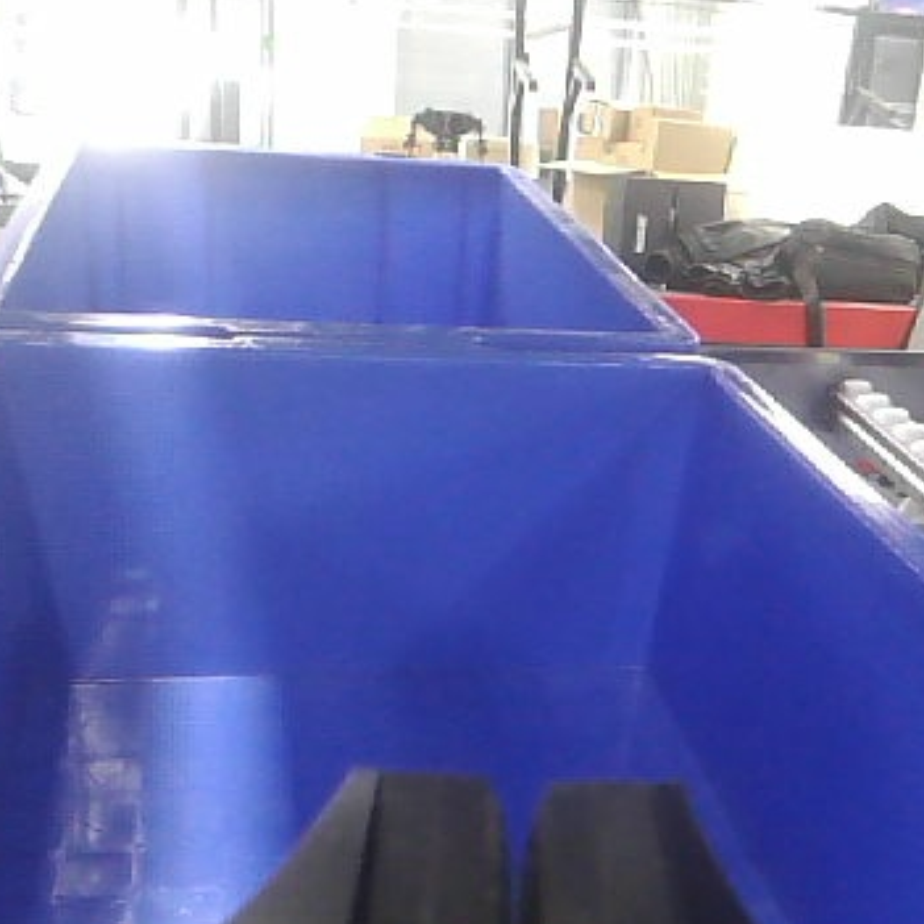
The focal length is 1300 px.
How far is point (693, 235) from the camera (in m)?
2.54
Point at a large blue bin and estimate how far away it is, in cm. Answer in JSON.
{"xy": [204, 240], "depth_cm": 97.8}
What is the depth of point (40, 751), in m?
0.56
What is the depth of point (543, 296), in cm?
86.3
